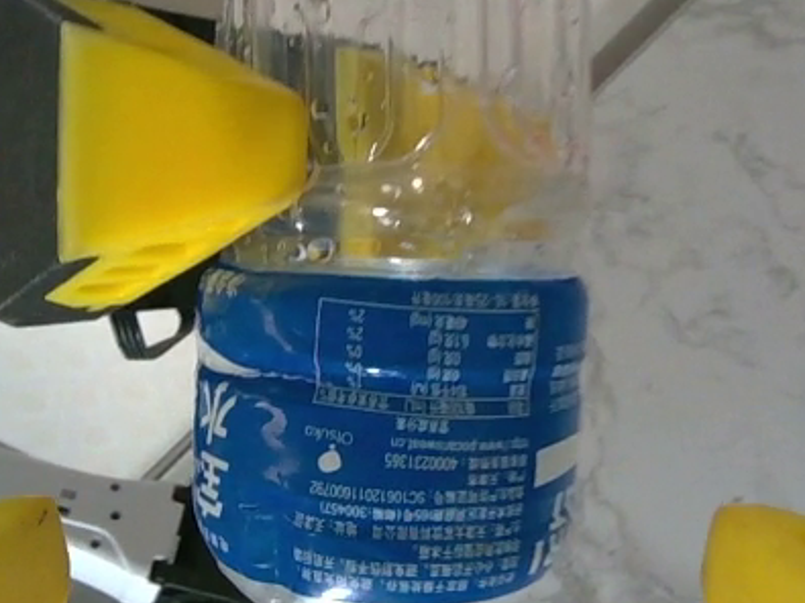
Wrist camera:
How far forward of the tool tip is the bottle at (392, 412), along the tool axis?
0.018 m

